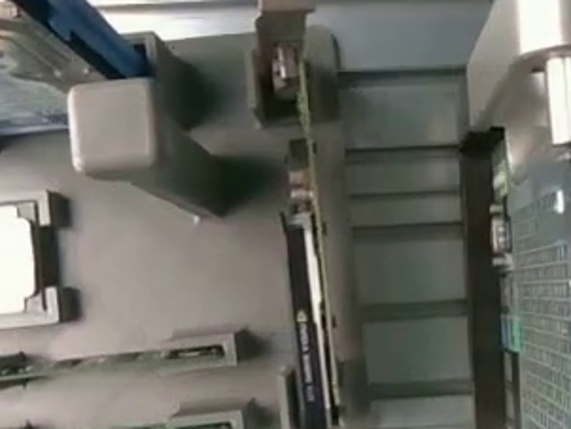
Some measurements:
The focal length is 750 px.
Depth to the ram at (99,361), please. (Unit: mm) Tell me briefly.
Estimated at 370 millimeters.
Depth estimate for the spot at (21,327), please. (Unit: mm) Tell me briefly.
Somewhere near 378 millimeters.
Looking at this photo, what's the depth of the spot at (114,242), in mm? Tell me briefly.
379 millimeters from the camera.
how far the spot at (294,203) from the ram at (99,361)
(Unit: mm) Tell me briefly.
132 millimeters
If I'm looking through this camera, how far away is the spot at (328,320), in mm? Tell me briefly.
Estimated at 294 millimeters.
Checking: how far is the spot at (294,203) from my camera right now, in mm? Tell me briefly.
313 millimeters, roughly.
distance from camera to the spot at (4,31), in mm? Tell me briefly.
I'd estimate 262 millimeters.
